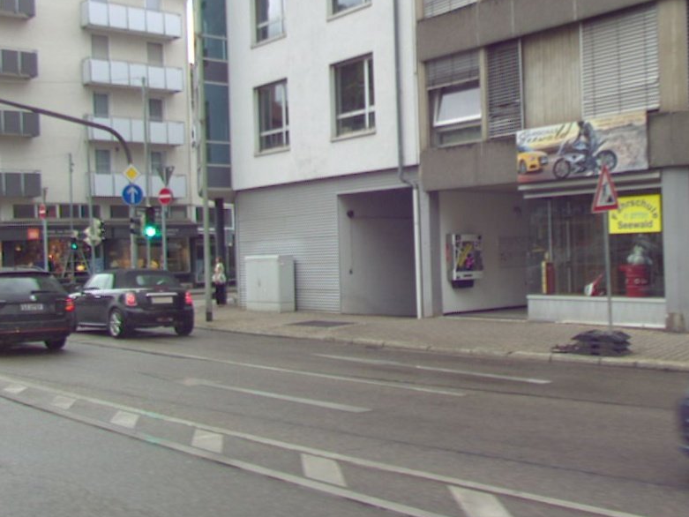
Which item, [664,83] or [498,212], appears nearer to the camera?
[664,83]

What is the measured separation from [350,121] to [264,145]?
290cm

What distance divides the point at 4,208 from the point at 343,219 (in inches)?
1028

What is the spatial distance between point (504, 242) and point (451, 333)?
213 inches

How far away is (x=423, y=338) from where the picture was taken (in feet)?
52.8

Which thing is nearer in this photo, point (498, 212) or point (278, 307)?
point (498, 212)

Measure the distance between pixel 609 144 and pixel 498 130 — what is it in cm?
303

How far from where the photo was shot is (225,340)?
1750 centimetres

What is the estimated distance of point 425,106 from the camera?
1961 cm

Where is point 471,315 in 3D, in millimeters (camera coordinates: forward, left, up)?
(19101, -2801, -1211)

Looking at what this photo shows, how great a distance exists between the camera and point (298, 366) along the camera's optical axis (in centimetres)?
1302

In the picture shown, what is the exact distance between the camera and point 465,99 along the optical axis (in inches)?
752

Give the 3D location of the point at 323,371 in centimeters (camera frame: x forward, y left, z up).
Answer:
(1223, 27, -152)

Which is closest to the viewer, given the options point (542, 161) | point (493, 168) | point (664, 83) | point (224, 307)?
point (664, 83)

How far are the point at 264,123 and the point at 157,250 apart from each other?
86.7ft

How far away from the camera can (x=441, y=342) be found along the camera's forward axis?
15.4 metres

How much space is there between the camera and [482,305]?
20.6 metres

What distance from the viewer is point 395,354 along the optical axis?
574 inches

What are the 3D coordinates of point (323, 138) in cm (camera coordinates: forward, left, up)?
(2259, 52, 297)

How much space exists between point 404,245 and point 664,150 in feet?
32.9

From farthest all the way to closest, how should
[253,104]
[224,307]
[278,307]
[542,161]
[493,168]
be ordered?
[224,307]
[253,104]
[278,307]
[493,168]
[542,161]

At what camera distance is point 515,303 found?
2141 cm

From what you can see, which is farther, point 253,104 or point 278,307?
point 253,104
